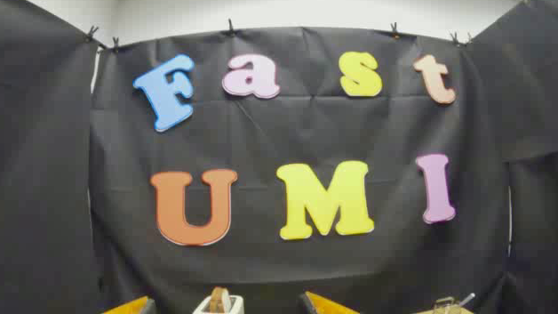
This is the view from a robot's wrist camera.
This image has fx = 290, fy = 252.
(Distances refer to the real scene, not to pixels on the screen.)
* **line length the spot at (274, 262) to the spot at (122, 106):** 0.934m
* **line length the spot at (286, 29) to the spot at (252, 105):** 0.457m
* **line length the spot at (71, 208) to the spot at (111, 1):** 1.638m
